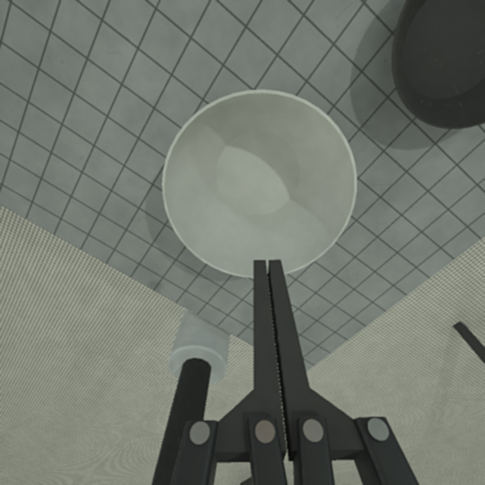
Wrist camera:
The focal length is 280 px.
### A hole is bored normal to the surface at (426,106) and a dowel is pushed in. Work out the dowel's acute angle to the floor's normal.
55°.

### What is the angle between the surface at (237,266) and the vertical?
12°.

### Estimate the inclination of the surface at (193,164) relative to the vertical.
29°.

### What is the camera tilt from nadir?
28°.

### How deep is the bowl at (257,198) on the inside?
7 centimetres.

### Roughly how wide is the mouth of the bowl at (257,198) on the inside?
16 centimetres.

